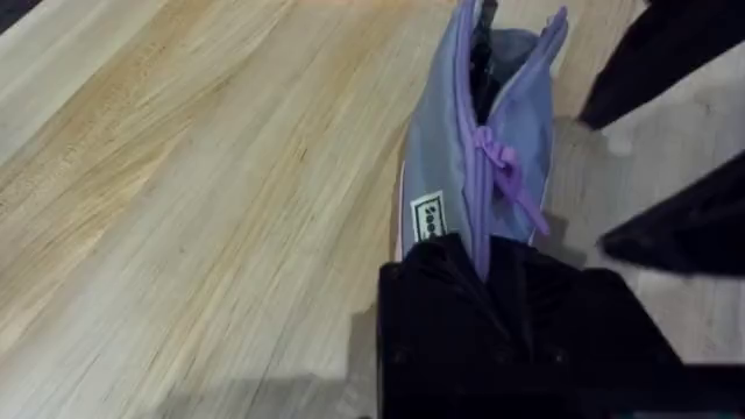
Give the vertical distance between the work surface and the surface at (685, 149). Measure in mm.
0 millimetres
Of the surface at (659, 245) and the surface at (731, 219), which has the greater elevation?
the surface at (731, 219)
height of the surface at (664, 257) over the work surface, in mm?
135 millimetres
